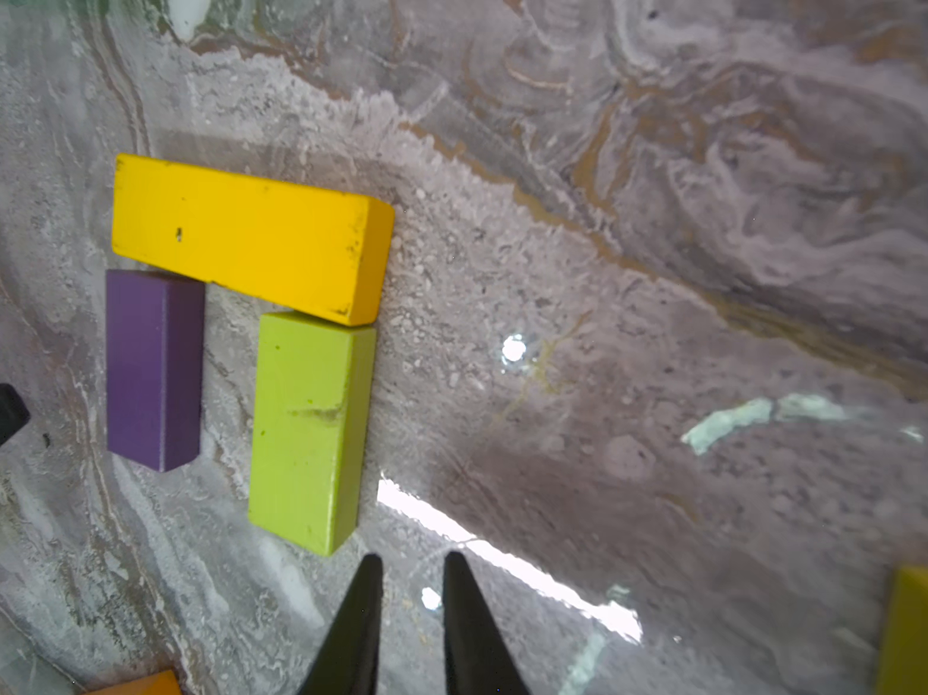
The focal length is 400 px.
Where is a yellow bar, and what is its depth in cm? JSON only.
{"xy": [250, 237], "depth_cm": 10.9}
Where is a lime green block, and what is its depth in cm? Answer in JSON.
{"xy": [309, 432], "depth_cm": 10.9}
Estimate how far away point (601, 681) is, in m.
0.10
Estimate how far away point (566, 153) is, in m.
0.09
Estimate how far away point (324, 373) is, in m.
0.10
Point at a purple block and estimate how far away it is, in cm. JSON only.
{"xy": [154, 370], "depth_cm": 13.0}
